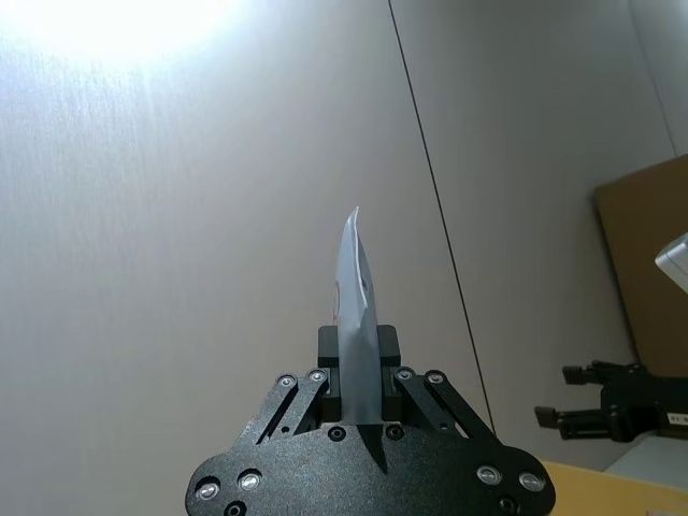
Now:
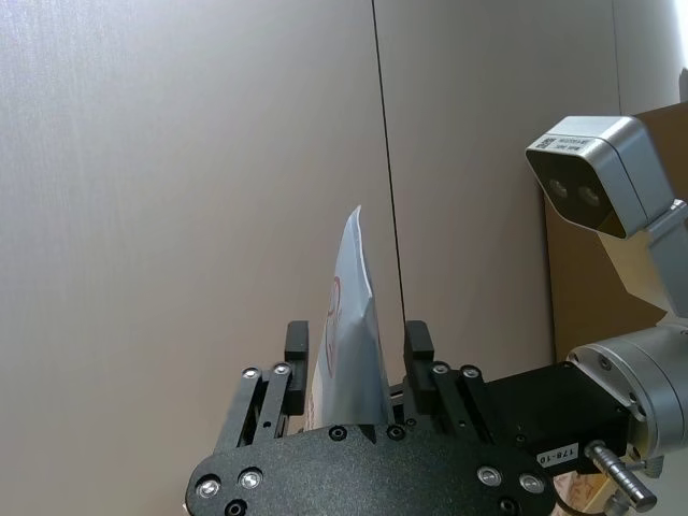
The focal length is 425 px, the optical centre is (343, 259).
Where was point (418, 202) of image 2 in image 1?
[481, 269]
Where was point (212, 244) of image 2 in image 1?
[294, 338]
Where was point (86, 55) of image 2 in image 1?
[179, 188]
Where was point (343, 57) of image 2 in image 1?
[392, 147]
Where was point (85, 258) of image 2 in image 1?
[187, 365]
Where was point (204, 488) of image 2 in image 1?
on the gripper
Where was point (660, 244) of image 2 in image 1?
out of view
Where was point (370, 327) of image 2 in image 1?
moved
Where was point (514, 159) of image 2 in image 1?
[569, 211]
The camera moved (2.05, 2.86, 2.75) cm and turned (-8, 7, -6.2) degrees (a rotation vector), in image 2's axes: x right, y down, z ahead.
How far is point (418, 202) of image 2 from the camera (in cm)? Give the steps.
Match in image 1: (481, 269)
Lens distortion: small
Without the rotation = (481, 269) rotated by (8, -7, 6.2) degrees = (427, 222)
Parallax in y = 222 − 202 = 20 px
Pixels from centre = 222 − 259 = -37 px
Depth = (focal length × move down − pixels from centre × move ahead) ÷ parallax = (425 × 2.86 − (-37) × 2.75) ÷ 20 = (1215.5 − (-101.75)) ÷ 20 = 1317.25 ÷ 20 = 65.9 cm
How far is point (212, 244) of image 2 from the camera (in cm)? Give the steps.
Match in image 1: (294, 338)
Lens distortion: small
Without the rotation = (294, 338) rotated by (8, -7, 6.2) degrees = (236, 270)
Parallax in y = 270 − 244 = 26 px
Pixels from centre = 270 − 259 = 11 px
Depth = (focal length × move down − pixels from centre × move ahead) ÷ parallax = (425 × 2.86 − 11 × 2.75) ÷ 26 = (1215.5 − 30.25) ÷ 26 = 1185.25 ÷ 26 = 45.6 cm
